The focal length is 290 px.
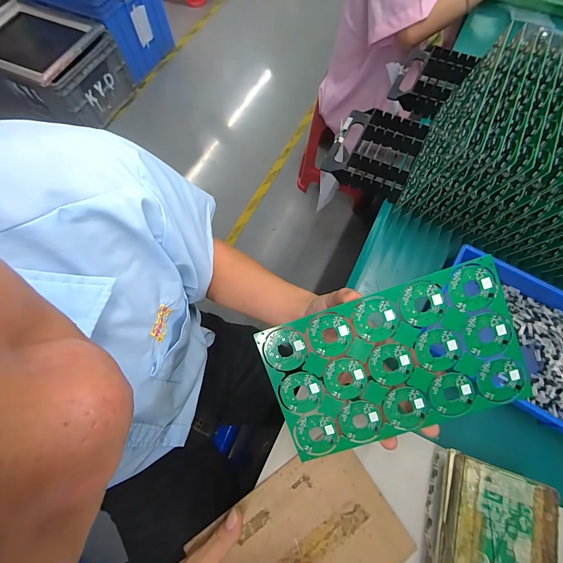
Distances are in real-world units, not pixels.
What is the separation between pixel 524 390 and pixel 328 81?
38.91 inches

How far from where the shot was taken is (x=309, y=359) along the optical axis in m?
0.272

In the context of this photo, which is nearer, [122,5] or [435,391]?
[435,391]

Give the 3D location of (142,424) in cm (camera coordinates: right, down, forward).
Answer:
(-17.3, 17.8, 36.5)

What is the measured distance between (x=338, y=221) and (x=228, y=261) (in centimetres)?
94.9

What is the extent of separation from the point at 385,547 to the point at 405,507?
0.041m

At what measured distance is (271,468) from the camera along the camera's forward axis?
1.054 ft

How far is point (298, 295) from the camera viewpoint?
394mm

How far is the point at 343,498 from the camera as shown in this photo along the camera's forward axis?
30.6cm

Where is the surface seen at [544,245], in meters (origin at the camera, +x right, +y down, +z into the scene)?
(0.314, -0.042, 0.347)

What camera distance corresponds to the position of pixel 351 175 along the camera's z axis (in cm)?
43.2

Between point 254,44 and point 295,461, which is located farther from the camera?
point 254,44

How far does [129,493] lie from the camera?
0.491 m

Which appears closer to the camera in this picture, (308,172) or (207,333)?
(207,333)

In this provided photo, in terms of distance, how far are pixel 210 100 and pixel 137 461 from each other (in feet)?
5.932

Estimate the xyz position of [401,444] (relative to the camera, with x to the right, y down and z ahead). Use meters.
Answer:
(0.135, 0.183, 0.327)

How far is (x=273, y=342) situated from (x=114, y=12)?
6.007 feet

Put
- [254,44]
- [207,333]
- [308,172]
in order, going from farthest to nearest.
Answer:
[254,44]
[308,172]
[207,333]

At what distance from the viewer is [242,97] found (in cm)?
169.7

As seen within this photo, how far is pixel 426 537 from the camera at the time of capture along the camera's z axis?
0.290 metres

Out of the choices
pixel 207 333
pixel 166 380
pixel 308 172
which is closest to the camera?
pixel 166 380

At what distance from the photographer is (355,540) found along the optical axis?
29.2 centimetres

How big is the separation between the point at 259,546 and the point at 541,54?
62.5 cm
